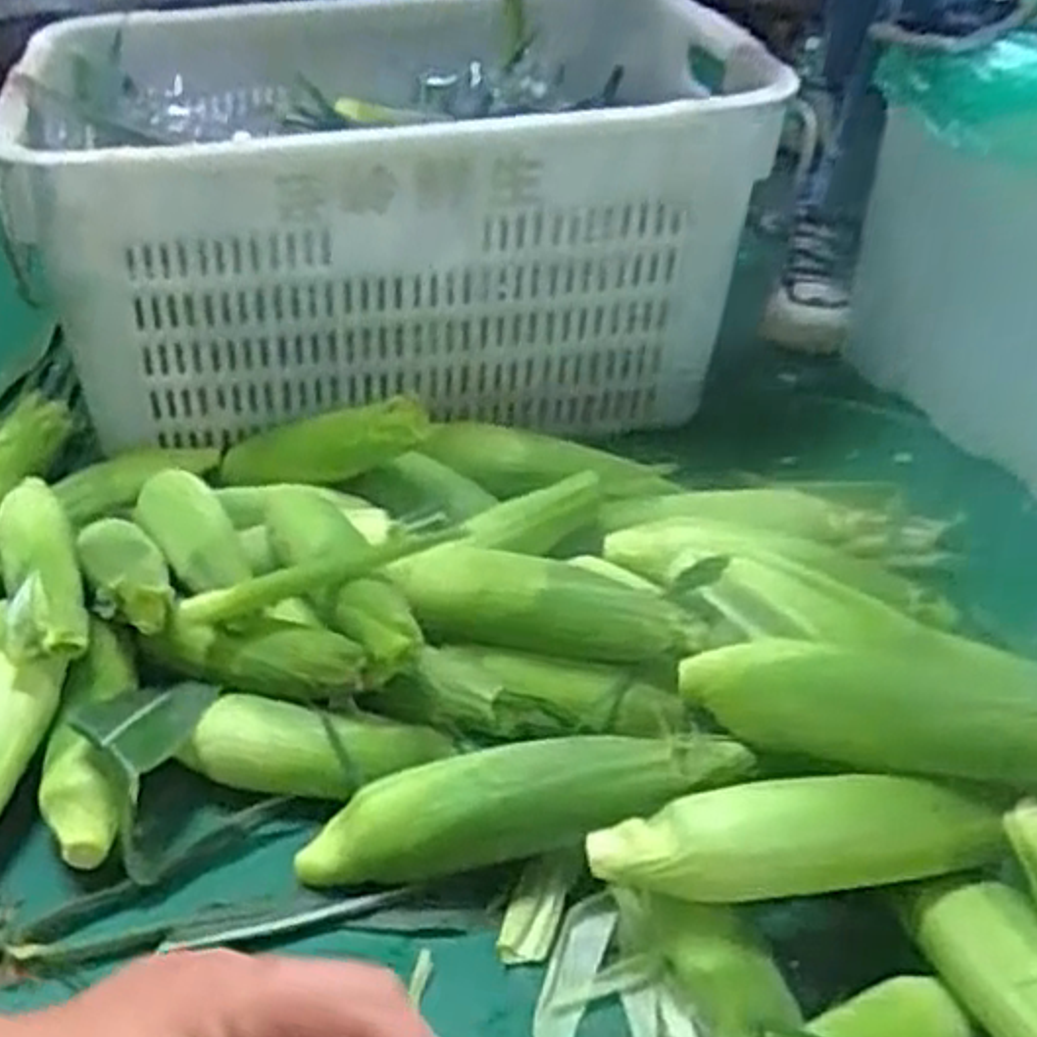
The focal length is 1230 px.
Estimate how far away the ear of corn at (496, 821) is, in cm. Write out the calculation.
Edge pixels: (293, 863), (753, 756)
Real span ≈ 26.5 cm
Apparent span = √((753 − 293)² + (863 − 756)²) = 472 px
Depth = focal length × real span ÷ apparent span = 1230 × 26.5 ÷ 472 = 69.1 cm
